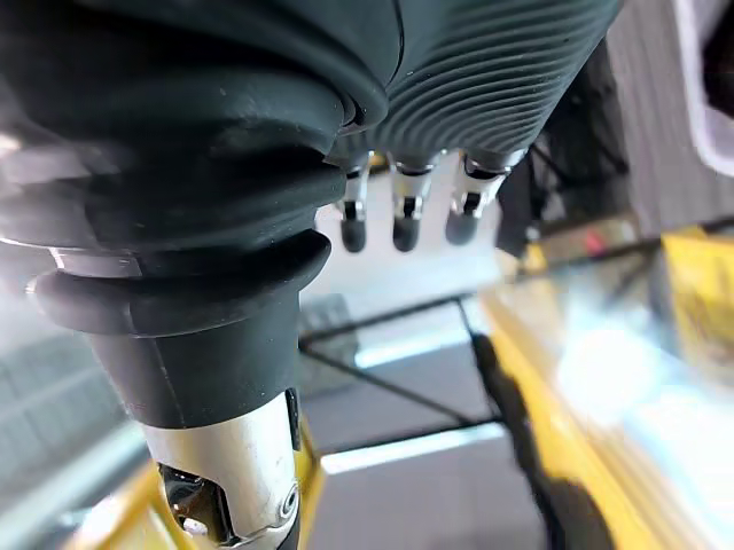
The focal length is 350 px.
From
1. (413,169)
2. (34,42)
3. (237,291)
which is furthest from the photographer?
(413,169)

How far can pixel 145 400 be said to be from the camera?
71 mm

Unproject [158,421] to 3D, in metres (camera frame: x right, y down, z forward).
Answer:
(-0.042, 0.028, 0.073)

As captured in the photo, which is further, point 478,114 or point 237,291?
point 478,114

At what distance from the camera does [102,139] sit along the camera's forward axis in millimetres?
43

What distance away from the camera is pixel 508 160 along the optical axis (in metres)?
0.12

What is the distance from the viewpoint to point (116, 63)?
1.53 inches

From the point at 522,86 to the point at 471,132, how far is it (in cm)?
1.8

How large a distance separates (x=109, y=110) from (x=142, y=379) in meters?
0.05

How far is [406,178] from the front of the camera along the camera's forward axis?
6.13 inches

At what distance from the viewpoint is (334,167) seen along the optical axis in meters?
0.07

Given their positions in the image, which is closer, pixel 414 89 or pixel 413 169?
pixel 414 89

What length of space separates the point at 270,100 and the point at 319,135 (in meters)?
0.01

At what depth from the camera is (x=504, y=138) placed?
0.328 feet

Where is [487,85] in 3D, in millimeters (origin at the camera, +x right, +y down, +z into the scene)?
(29, -46, 77)

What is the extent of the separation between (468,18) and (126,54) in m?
0.06

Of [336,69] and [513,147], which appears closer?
[336,69]

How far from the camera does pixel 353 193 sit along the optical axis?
0.491ft

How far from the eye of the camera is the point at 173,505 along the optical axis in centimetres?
8.4

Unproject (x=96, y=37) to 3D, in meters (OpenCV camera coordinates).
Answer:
(-0.029, -0.028, 0.037)

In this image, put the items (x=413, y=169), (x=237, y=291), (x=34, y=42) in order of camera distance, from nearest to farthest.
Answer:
(x=34, y=42) → (x=237, y=291) → (x=413, y=169)

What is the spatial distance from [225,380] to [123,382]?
0.02 m
